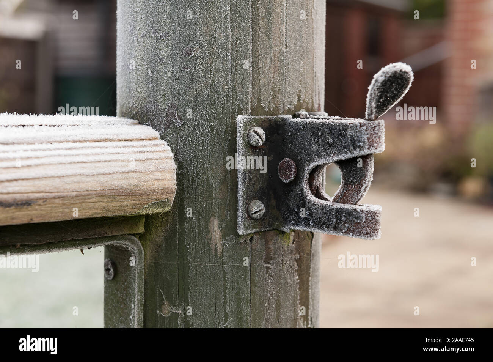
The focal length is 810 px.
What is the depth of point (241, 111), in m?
0.452
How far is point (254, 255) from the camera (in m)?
0.465
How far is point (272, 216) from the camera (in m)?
0.461
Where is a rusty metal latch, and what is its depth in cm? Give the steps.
Pixel: (309, 161)
Edge pixels: (238, 221), (412, 78)
Apparent span = sqrt((412 - 238)^2 + (221 - 78)^2) = 225 px
Real span: about 12.5 cm
Distance = focal length * real span / apparent span = 810 * 12.5 / 225 = 45.0 cm
